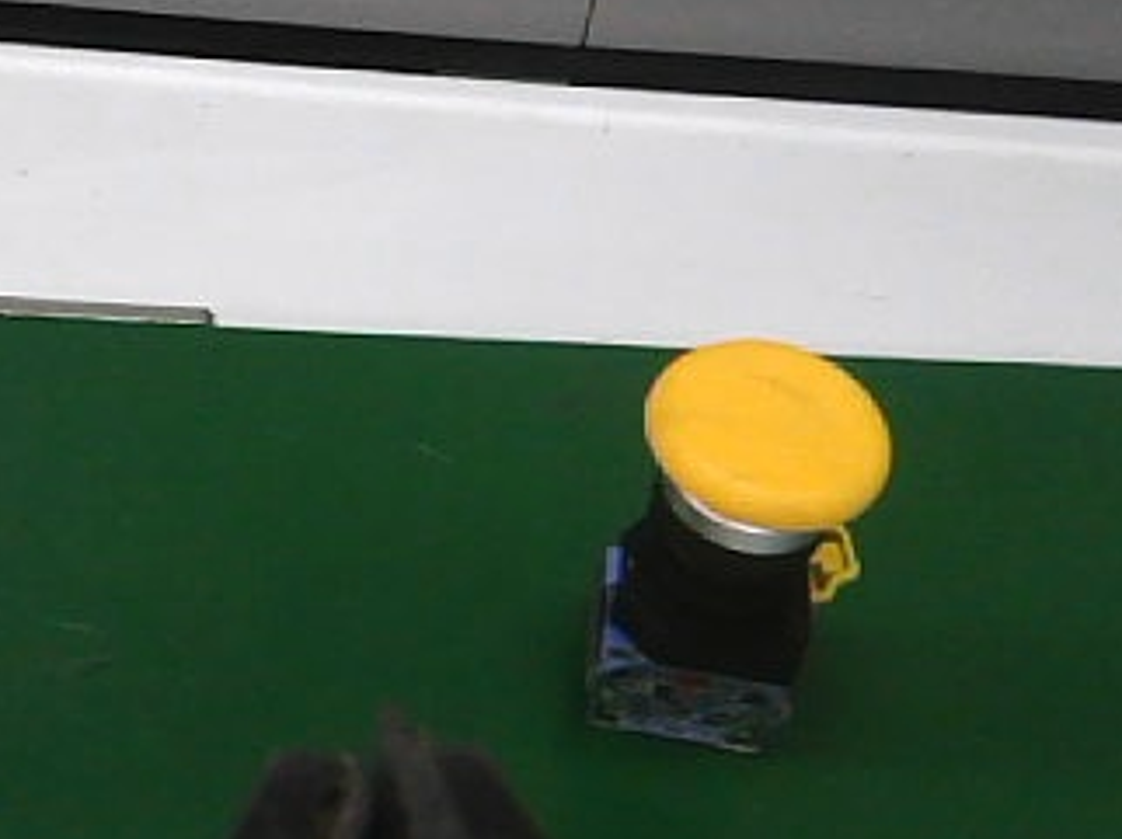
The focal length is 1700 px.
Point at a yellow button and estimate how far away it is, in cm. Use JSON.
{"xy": [768, 433], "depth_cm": 26.9}
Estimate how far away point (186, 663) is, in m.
0.32
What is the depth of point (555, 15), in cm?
54.1
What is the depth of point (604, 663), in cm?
30.3
